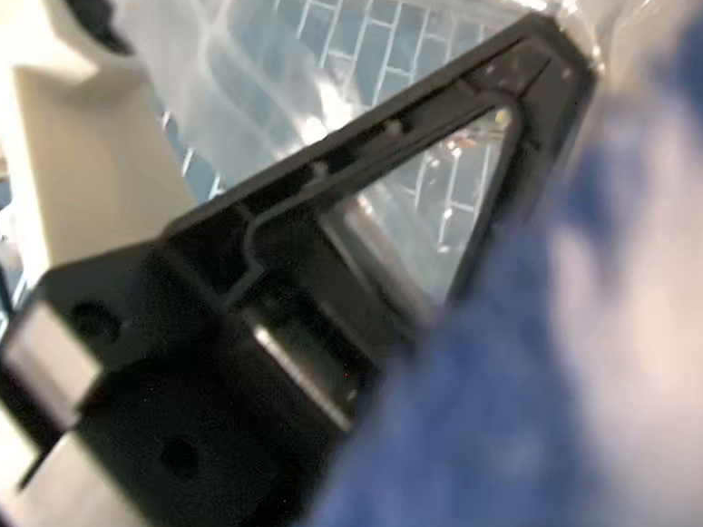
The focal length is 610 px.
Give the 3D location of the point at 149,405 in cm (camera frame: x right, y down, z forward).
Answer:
(-3.0, 2.0, 10.4)

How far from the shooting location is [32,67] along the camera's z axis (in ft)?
0.420

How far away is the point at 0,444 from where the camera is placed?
0.102 metres

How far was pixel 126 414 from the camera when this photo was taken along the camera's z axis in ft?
0.334

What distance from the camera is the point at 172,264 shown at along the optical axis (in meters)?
0.112

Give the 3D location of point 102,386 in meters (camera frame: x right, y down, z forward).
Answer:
(-0.035, 0.016, 0.098)

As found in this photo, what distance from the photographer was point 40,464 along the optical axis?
0.102 meters

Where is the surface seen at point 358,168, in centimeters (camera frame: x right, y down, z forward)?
(0.2, -1.6, 10.7)

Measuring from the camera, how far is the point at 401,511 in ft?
0.263

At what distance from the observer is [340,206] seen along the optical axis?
0.114 meters

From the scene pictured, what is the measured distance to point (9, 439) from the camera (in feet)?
0.333

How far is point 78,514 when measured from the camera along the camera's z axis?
0.100m
